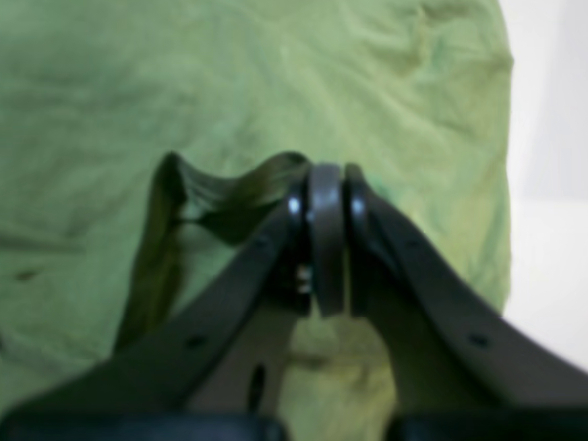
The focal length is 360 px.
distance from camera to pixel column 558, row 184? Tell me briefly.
From the lens, pixel column 558, row 184 is about 242 millimetres away.

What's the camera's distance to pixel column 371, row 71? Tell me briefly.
In camera coordinates, pixel column 371, row 71 has a depth of 212 millimetres.

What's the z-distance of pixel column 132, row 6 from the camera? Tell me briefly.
Measured from the camera, pixel column 132, row 6 is 200 millimetres away.

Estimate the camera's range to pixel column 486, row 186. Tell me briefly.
From the lens, pixel column 486, row 186 is about 227 millimetres away.

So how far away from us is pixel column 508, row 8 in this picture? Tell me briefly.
Along the camera's viewing axis, pixel column 508, row 8 is 248 millimetres out.

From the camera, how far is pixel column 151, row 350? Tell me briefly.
The range from the camera to pixel column 151, row 350 is 59 millimetres.

